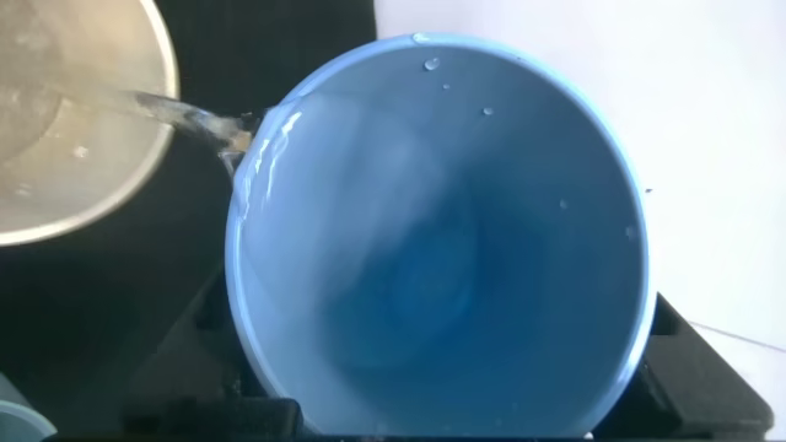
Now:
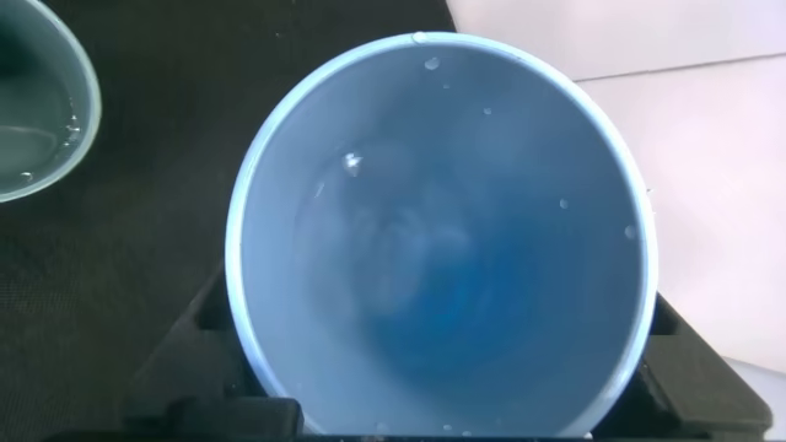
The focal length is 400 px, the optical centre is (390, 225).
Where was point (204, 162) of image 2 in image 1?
[119, 363]
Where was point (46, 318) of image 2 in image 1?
out of view
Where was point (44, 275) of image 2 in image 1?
out of view
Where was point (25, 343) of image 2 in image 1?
out of view
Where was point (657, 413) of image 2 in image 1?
on the gripper
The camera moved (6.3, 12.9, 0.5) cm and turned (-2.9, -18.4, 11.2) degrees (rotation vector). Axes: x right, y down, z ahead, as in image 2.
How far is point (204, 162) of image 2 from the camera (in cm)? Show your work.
Match in image 1: (119, 363)
Lens distortion: small
Without the rotation = (119, 363) rotated by (2.9, 18.4, -11.2) degrees = (303, 355)
Disparity in y = 355 - 162 = 193 px
Pixels from centre = 355 - 225 = 130 px
Depth = (focal length * move down - pixels from centre * move ahead) / disparity = (400 * 12.9 - 130 * 0.5) / 193 = (5160 - 65) / 193 = 5095 / 193 = 26.4 cm
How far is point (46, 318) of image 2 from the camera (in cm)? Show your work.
Match in image 1: out of view, so can't triangulate
Depth by eye ~ 21.3 cm
